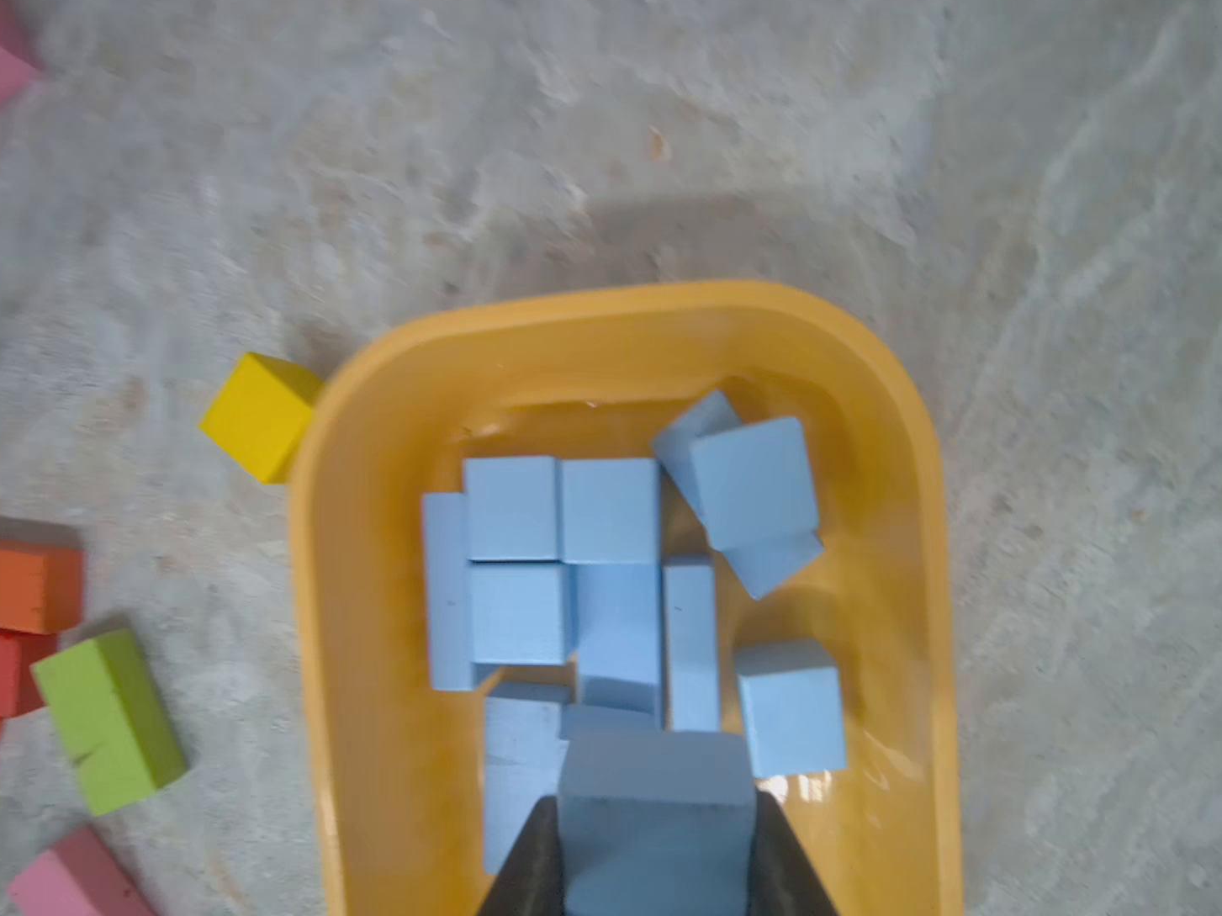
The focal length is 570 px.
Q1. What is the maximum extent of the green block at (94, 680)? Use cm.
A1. around 6.0 centimetres

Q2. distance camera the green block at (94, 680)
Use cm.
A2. Roughly 21.6 centimetres from the viewpoint.

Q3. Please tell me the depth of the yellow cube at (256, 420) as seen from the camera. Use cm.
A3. Roughly 18.7 centimetres from the viewpoint.

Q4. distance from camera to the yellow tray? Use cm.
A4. I'd say 18.7 centimetres.

